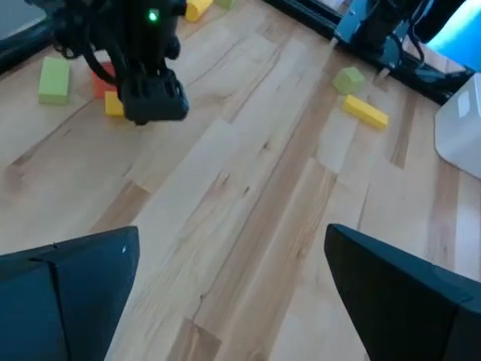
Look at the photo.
1. Shove the yellow block near (373, 116) toward the green block near (54, 75): does it go right or left in this picture?
Left
2. From the camera's view, which side of the red block near (98, 91) faces away from the yellow block near (373, 116), right or left, so a sideways reach there won't hit the yellow block near (373, 116)?
Left
3. Between the green block near (54, 75) and the image centre, which has the smaller pixel x-coordinate, the centre or the object?
The object
